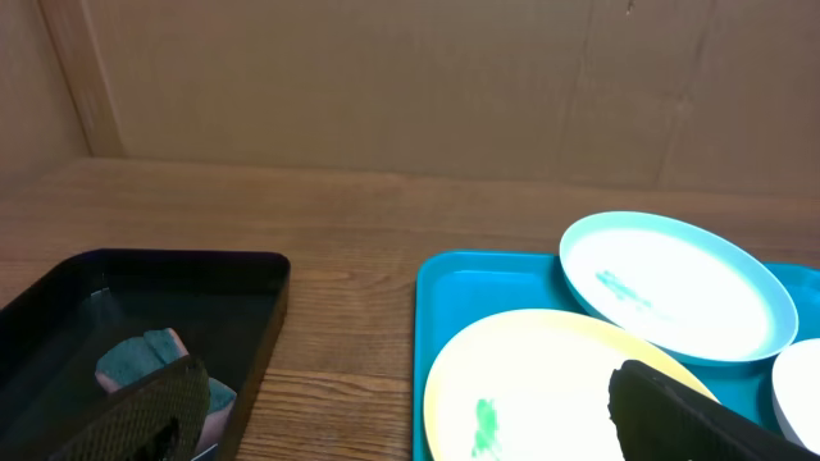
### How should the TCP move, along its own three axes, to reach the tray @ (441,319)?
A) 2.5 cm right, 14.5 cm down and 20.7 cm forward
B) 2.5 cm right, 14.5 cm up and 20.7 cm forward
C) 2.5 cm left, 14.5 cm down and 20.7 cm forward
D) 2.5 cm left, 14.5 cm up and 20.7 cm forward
A)

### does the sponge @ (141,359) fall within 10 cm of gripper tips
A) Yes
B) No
B)

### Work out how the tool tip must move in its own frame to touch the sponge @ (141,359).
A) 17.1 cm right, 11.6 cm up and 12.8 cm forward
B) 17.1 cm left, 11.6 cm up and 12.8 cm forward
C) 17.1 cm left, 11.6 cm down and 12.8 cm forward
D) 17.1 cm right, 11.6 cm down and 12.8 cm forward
C)

